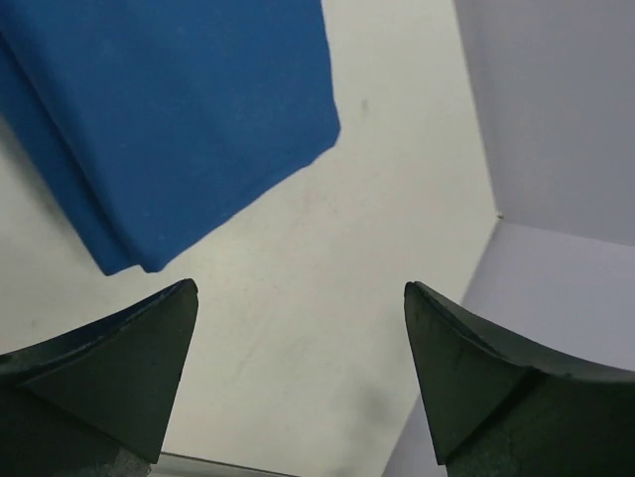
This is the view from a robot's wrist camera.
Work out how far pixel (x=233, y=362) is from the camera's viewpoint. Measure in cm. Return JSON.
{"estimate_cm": 40.8}
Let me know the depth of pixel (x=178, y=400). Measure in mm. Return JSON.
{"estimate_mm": 368}
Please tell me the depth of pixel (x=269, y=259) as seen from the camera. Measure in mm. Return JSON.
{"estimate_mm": 410}
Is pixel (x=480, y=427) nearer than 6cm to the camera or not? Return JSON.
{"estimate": false}
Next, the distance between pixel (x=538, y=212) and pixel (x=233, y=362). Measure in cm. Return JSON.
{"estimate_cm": 87.1}
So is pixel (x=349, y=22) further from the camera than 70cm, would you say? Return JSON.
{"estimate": false}
